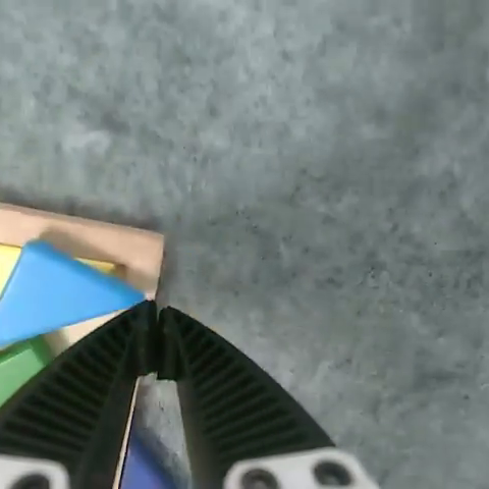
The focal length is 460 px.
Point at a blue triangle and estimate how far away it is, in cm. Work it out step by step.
Position in the image: (52, 295)
Endpoints: (34, 241), (60, 327)
Span in the image = √((60 - 34)² + (327 - 241)²) = 90 px
Real span ≈ 2.5 cm
Distance = focal length · real span / span in the image = 460 · 2.5 / 90 = 12.8 cm
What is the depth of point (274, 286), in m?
0.145
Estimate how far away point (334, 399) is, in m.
0.154
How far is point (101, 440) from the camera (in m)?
0.085
